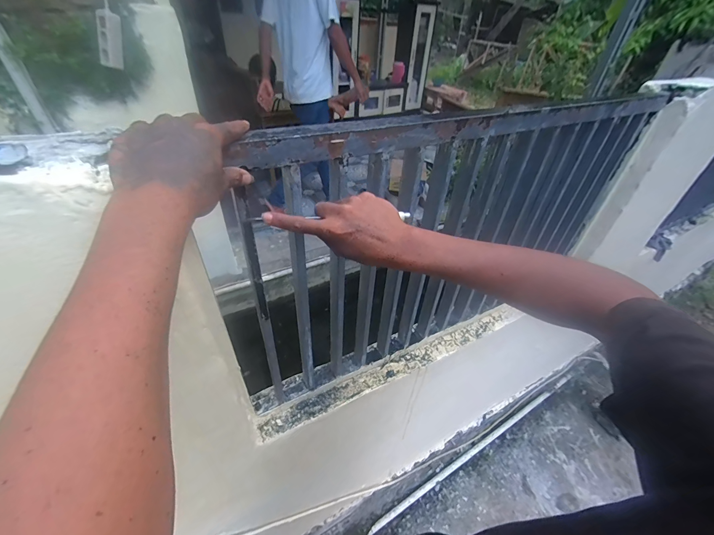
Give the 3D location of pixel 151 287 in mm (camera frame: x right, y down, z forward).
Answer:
(-124, 12, 187)

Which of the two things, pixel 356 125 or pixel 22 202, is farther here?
pixel 356 125

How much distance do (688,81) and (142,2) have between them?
1575 mm

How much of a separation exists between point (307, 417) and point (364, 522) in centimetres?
121.3

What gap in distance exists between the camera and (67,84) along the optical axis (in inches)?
39.14

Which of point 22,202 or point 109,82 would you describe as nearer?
point 22,202

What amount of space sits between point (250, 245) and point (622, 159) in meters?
0.957

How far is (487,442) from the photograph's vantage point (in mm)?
1844

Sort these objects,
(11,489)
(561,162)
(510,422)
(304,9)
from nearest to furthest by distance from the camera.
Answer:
(11,489) → (561,162) → (304,9) → (510,422)

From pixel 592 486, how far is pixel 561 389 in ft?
2.006

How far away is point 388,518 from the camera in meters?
1.562

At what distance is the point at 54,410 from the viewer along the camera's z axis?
0.134 m

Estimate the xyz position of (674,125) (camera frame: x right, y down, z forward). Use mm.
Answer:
(766, -343, 751)

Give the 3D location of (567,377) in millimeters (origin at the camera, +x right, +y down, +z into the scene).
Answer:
(1470, 770, 2177)

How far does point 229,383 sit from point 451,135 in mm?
511

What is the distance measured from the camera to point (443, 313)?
876mm

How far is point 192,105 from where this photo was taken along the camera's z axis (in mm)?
1169

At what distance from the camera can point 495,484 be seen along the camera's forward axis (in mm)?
1723

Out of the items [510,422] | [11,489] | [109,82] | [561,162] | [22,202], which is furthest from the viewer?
[510,422]

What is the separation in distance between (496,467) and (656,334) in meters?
1.935

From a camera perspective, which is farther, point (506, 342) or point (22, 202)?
point (506, 342)

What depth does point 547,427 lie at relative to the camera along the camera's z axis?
2009mm

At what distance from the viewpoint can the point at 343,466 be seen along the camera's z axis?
117.8 centimetres
